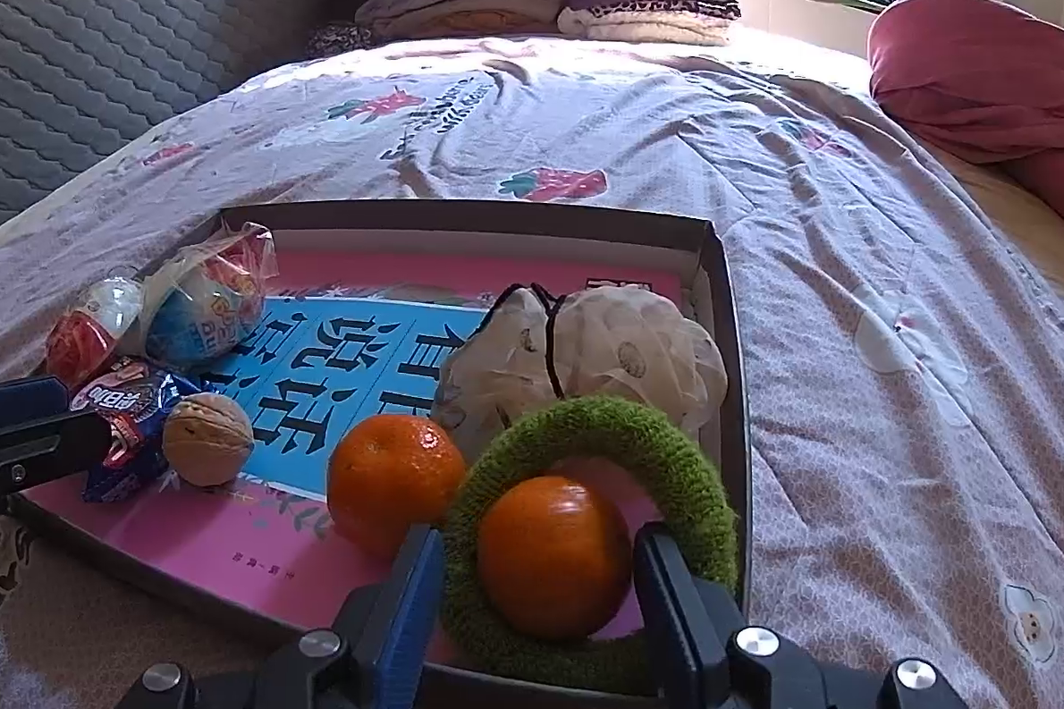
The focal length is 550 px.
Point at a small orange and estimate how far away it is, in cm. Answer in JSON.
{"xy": [553, 559], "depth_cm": 10.9}
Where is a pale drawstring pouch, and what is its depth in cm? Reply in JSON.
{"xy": [620, 343], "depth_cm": 14.2}
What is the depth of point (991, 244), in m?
0.27
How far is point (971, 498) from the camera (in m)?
0.15
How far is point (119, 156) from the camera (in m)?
0.54
